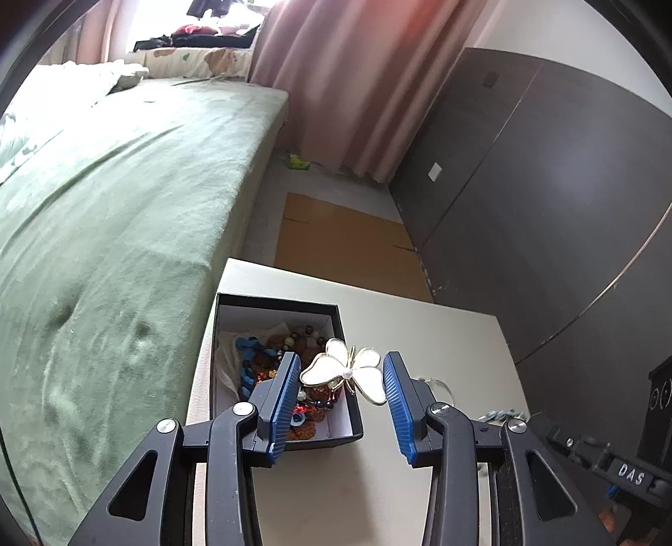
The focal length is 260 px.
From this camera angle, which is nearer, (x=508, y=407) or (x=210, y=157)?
(x=508, y=407)

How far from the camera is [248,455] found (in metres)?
0.060

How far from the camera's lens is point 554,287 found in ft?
1.815

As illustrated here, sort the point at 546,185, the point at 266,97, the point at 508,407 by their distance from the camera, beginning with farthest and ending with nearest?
the point at 266,97 → the point at 546,185 → the point at 508,407

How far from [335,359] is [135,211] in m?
0.355

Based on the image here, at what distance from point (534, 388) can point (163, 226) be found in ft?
2.954

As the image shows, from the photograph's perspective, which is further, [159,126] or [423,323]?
[159,126]

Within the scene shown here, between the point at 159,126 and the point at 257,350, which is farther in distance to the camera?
the point at 159,126

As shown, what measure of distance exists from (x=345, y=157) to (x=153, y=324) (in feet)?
4.980

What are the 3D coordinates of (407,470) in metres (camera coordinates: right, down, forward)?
(0.068, 0.185, 0.192)

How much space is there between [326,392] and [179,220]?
0.287 metres

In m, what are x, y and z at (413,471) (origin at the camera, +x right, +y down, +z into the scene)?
(0.074, 0.188, 0.193)

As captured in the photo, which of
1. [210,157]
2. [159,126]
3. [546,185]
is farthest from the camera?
[546,185]

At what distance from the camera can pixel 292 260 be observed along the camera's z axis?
0.965 metres

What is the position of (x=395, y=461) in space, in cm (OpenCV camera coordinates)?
(5.5, 17.5, 19.7)

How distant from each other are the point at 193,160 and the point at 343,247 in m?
0.767

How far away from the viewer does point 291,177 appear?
141.1 centimetres

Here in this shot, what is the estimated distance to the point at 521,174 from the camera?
0.714 meters

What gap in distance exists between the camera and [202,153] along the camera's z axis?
45.6 centimetres

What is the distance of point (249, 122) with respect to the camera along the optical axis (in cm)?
67.3

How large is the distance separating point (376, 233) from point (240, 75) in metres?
1.208

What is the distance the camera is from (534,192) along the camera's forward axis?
25.89 inches

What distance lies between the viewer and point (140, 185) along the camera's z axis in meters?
0.329
